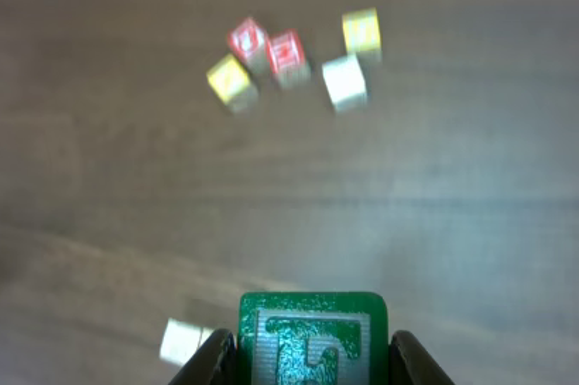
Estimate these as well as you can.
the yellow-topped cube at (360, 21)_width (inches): 1.2
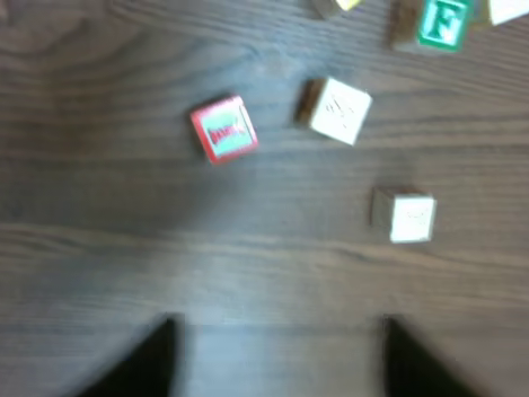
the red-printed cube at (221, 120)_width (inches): 1.2
